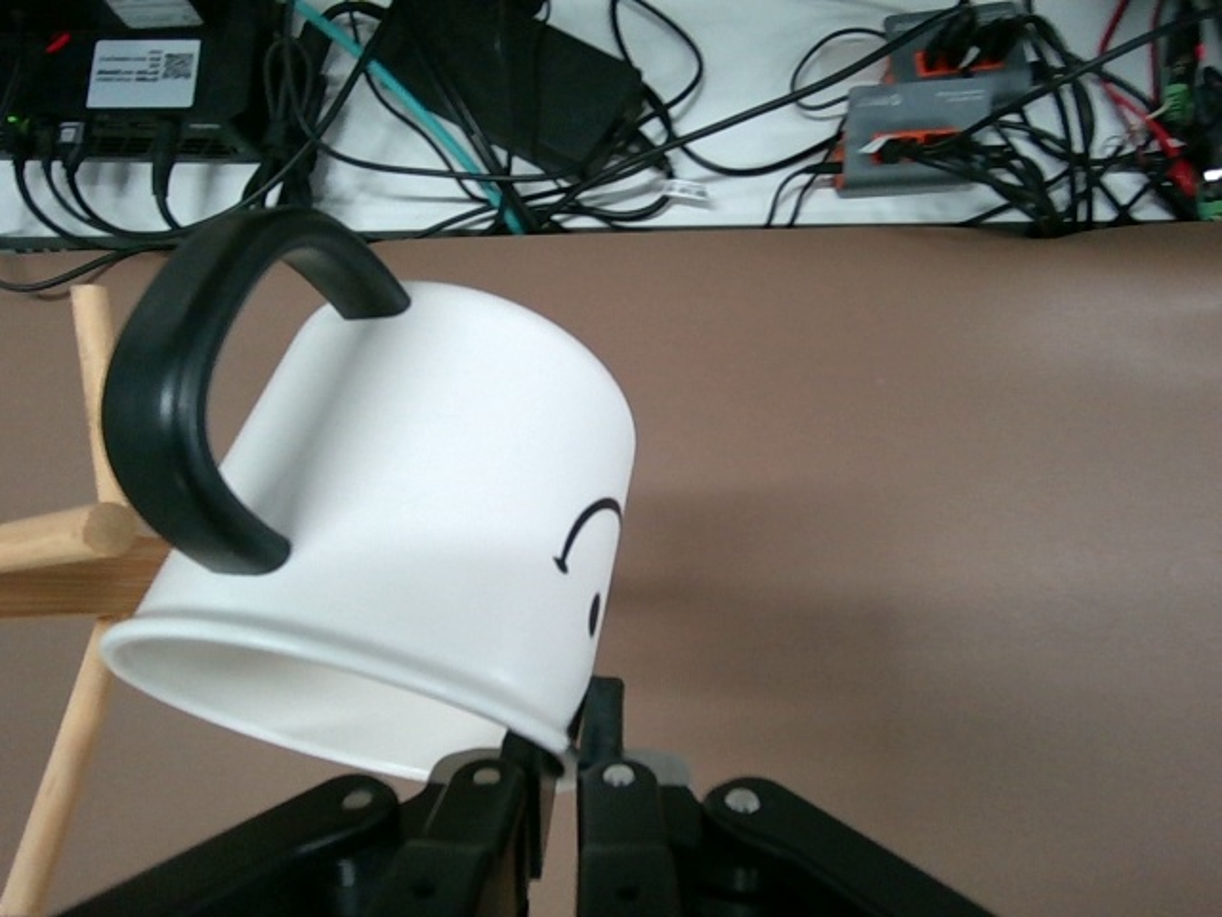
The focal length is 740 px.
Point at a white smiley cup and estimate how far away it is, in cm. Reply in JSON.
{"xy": [375, 597], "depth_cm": 12.0}
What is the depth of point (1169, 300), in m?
0.489
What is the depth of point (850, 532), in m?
0.465
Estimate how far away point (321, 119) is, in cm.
53.1
